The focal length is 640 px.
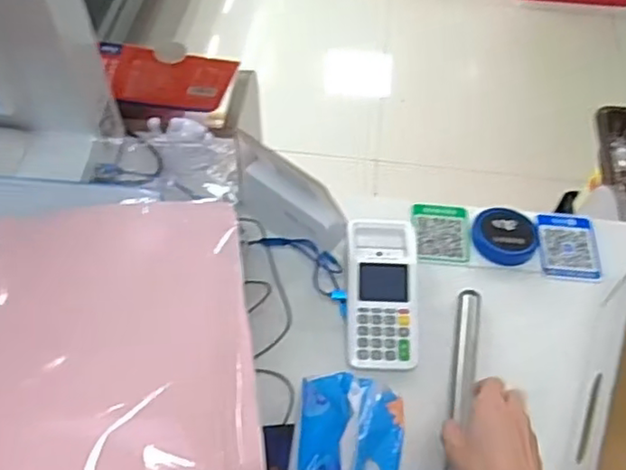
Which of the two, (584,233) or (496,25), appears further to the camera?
(496,25)

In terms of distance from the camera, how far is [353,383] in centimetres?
59.2

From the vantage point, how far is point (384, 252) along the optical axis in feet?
2.406

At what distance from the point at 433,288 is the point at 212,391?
352 mm

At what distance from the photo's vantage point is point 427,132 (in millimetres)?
2714

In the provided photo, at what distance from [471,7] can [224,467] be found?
2.236 meters

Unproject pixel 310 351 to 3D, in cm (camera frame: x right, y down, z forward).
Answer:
(-0.3, 12.1, 67.2)

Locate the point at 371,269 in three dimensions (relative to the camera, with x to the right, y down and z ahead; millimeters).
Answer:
(62, 37, 682)

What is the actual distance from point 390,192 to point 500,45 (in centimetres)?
88.8

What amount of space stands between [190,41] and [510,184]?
117.2 centimetres

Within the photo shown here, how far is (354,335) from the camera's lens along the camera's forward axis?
2.177 feet

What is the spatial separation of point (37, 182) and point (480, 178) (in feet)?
4.363

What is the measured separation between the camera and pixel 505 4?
7.079 ft

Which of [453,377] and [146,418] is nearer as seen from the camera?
[146,418]

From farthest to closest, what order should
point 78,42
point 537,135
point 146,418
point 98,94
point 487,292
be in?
point 537,135 > point 487,292 > point 98,94 > point 78,42 > point 146,418

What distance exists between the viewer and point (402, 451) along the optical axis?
1.984 ft

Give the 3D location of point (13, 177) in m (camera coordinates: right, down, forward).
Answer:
(-0.257, -0.049, 0.554)

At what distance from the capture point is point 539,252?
746 mm

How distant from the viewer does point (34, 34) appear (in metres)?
0.475

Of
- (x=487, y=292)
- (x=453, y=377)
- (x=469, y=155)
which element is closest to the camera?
(x=453, y=377)

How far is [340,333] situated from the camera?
0.673m

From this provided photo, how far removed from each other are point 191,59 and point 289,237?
0.215 meters

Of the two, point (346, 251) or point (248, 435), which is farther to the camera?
point (346, 251)
